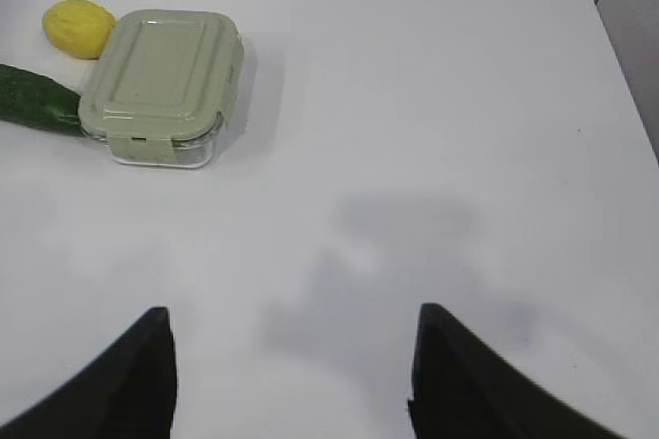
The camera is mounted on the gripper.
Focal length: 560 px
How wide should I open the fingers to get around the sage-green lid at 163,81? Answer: 4.2 in
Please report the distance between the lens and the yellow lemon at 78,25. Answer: 19.1 in
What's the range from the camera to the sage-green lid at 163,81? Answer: 16.2 in
